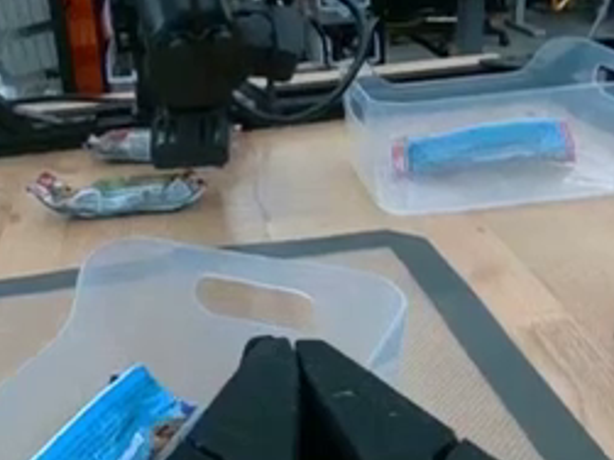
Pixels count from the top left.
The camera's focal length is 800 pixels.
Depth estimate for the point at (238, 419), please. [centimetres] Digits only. 7.8
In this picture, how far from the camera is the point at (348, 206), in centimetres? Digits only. 57.2
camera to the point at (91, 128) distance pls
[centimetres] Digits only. 72.0
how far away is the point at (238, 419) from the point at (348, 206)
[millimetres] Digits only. 497
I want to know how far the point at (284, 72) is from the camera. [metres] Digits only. 0.577
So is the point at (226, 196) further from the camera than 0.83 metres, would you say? No
